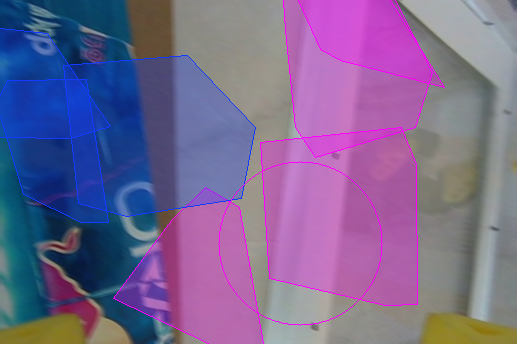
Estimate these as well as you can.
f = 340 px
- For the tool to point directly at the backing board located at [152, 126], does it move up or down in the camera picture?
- up
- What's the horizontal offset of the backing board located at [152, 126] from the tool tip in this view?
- left by 50 mm
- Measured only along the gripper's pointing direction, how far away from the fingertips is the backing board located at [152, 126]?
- 102 mm
